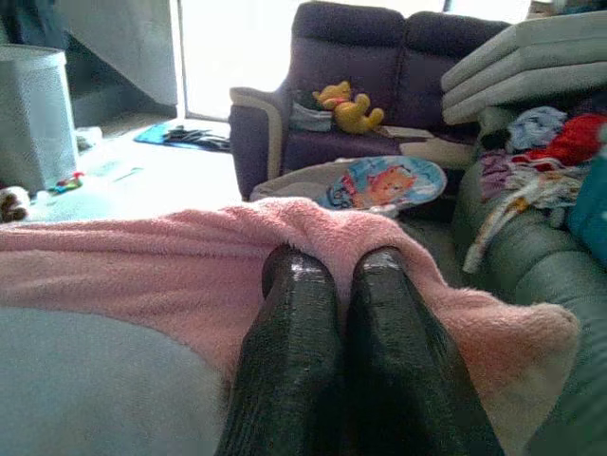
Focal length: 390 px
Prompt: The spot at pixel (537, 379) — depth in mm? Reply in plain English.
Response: Seen from the camera, the spot at pixel (537, 379) lies at a depth of 83 mm.

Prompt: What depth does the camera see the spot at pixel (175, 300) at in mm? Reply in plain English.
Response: From where the picture was taken, the spot at pixel (175, 300) is about 105 mm away.

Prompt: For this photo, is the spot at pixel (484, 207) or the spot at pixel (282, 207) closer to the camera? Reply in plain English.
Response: Looking at the spot at pixel (484, 207) and the spot at pixel (282, 207), what sits nearer the lens is the spot at pixel (282, 207).

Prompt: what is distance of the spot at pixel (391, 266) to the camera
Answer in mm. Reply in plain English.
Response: The spot at pixel (391, 266) has a depth from the camera of 78 mm.

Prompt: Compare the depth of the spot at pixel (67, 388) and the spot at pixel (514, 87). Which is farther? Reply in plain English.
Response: Of the spot at pixel (67, 388) and the spot at pixel (514, 87), the one farther from the camera is the spot at pixel (514, 87).

